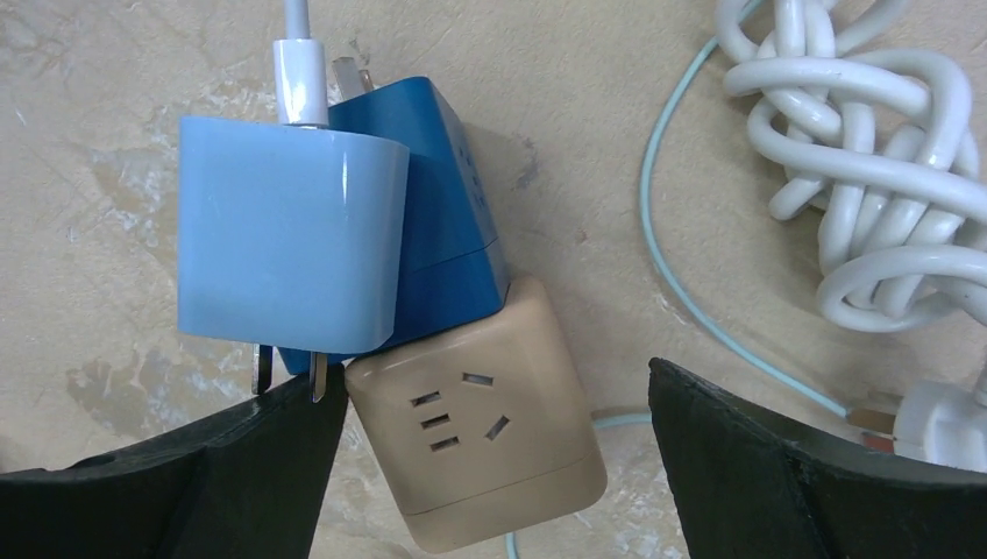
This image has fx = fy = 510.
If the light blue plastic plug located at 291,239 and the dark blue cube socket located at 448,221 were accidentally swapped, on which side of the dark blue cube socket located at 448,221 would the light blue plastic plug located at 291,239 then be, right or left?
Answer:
right
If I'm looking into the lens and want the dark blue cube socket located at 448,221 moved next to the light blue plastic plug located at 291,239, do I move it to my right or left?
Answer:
right
